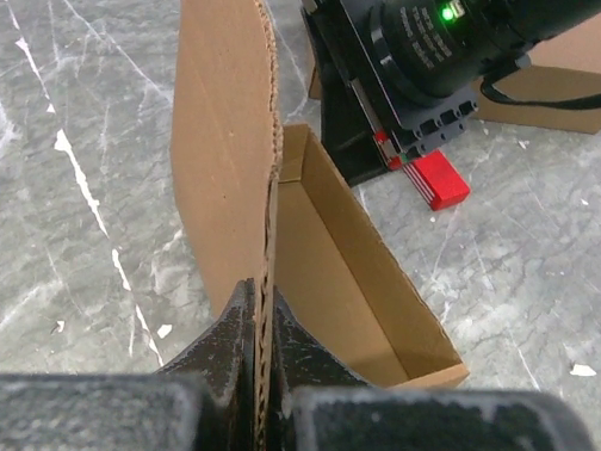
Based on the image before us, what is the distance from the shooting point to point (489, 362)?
0.945ft

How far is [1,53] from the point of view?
36.5 centimetres

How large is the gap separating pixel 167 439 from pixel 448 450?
1.9cm

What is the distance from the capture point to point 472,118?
0.417m

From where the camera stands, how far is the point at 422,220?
0.342m

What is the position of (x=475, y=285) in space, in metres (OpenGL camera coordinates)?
(0.116, -0.040, -0.318)

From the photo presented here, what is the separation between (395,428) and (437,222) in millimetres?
325

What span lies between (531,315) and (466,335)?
2.02 inches

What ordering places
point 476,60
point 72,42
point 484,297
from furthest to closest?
point 72,42 → point 484,297 → point 476,60

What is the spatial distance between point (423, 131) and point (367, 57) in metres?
0.047

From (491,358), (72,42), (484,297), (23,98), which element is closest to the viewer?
(491,358)

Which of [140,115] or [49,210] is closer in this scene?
[49,210]

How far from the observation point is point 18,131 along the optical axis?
323mm

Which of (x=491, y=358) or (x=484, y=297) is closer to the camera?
(x=491, y=358)

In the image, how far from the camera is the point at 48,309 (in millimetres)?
255

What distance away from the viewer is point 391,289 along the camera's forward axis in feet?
0.869

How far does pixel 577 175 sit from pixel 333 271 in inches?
9.47

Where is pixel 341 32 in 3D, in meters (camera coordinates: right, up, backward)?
(0.020, 0.095, -0.234)

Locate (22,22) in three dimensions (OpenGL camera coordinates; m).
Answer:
(-0.241, 0.176, -0.390)

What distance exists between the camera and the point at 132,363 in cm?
24.7

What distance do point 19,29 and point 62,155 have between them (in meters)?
0.154

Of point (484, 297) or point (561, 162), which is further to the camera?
point (561, 162)

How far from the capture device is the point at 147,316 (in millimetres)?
264
